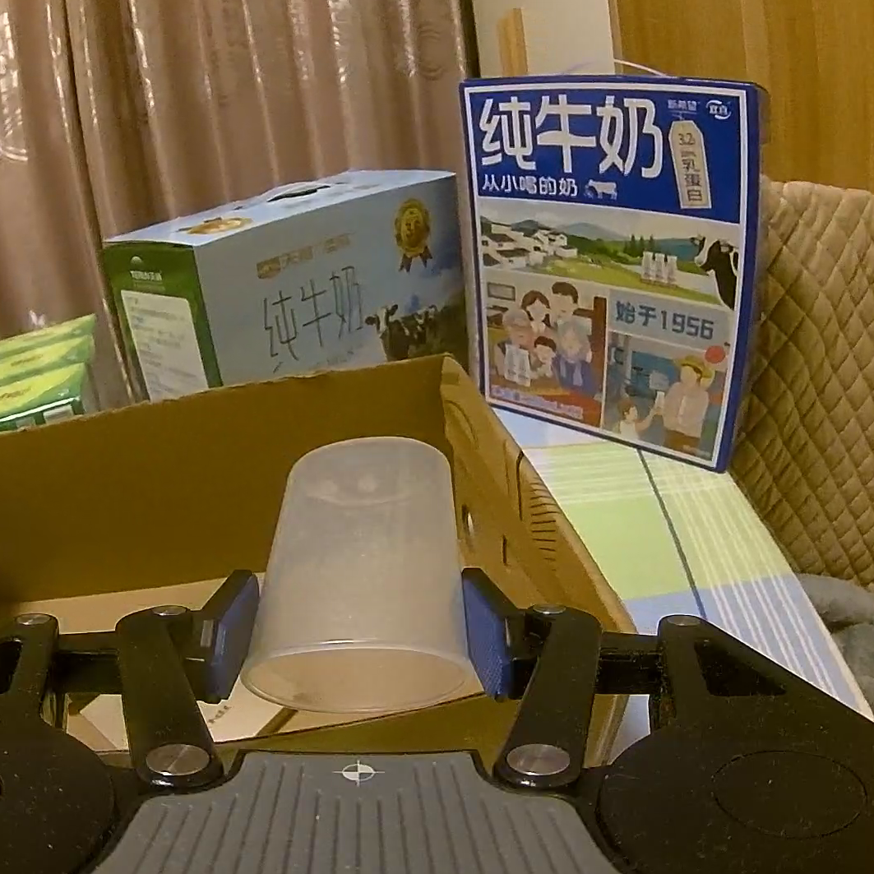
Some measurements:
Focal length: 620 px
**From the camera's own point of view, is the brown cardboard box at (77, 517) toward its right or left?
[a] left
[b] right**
[a]

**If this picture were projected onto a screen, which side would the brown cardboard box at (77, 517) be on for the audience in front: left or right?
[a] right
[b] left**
[b]

